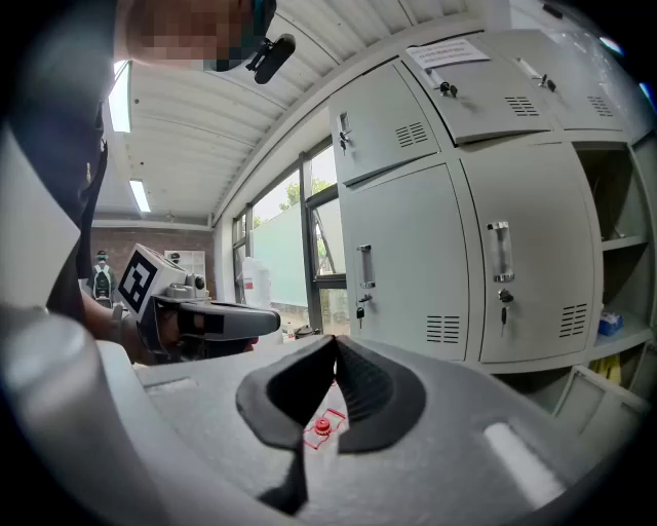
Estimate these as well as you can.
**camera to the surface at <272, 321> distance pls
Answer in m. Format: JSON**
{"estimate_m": 0.157}

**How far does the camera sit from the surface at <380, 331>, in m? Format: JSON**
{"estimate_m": 0.363}

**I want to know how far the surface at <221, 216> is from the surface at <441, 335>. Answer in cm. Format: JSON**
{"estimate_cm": 416.0}

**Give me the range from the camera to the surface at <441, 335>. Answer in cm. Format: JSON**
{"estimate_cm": 26.9}

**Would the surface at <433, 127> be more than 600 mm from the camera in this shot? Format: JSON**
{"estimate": false}

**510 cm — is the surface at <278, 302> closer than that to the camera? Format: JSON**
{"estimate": true}

